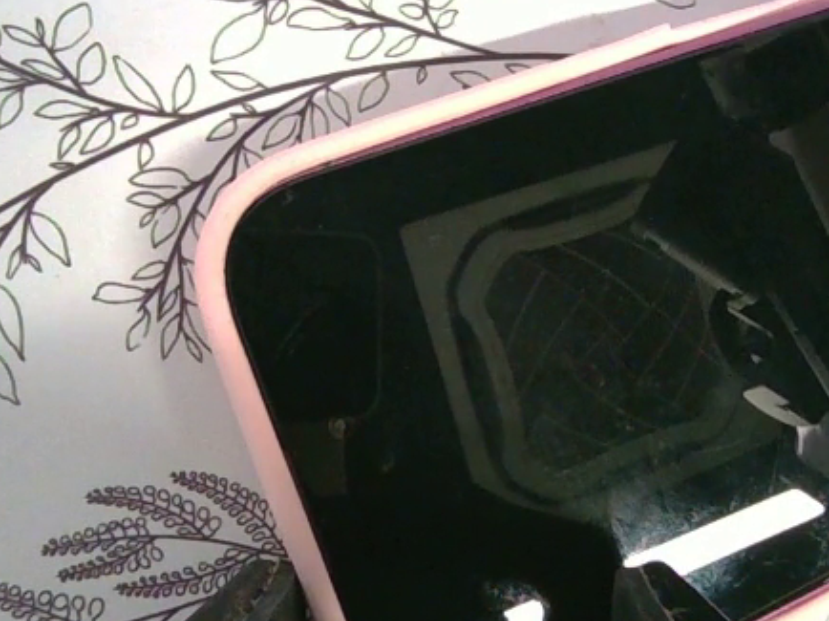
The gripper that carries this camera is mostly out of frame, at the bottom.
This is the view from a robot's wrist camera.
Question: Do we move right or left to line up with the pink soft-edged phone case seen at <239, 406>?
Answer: Going by the photo, left.

